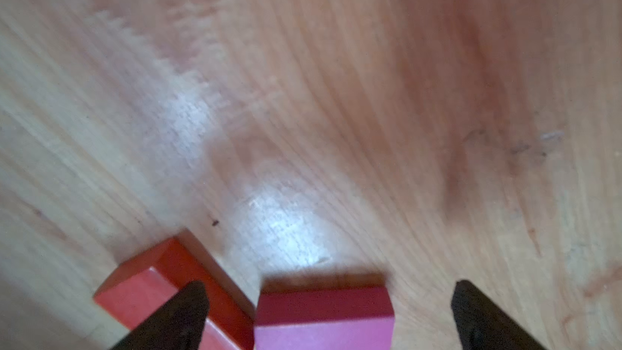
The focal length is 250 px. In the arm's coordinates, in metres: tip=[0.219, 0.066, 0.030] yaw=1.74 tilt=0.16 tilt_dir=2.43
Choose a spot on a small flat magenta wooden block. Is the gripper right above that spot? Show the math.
Small flat magenta wooden block: at (324, 325)
Spot straight below the gripper: (323, 256)
Error right in the picture ~ -0.001 m
Error up in the picture ~ -0.024 m
Picture right, in the arm's axes = (cos(yaw), sin(yaw)) = (cos(1.74), sin(1.74)) = (-0.168, 0.986)
Picture up, in the arm's axes = (-sin(yaw), cos(yaw)) = (-0.986, -0.168)
Move = error right * picture right + error up * picture up = -0.001 * (-0.168, 0.986) + (-0.024) * (-0.986, -0.168) = (0.024, 0.003) m
New position = tip + move = (0.219, 0.066) + (0.024, 0.003) = (0.243, 0.069) m
Length of the move = sqrt(0.024**2 + 0.003**2) = 0.024 m
Lined up (within 0.02 m)? 0.024 >= 0.02, so no
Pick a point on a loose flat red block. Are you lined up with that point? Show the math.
Loose flat red block: at (146, 294)
Spot straight below the gripper: (323, 256)
Error right in the picture ~ -0.067 m
Error up in the picture ~ 0.001 m
Picture right, in the arm's axes = (cos(yaw), sin(yaw)) = (cos(1.74), sin(1.74)) = (-0.168, 0.986)
Picture up, in the arm's axes = (-sin(yaw), cos(yaw)) = (-0.986, -0.168)
Move = error right * picture right + error up * picture up = -0.067 * (-0.168, 0.986) + 0.001 * (-0.986, -0.168) = (0.010, -0.066) m
New position = tip + move = (0.219, 0.066) + (0.010, -0.066) = (0.229, 0.000) m
Length of the move = sqrt(0.010**2 + (-0.066)**2) = 0.067 m
Lined up (within 0.02 m)? 0.067 >= 0.02, so no
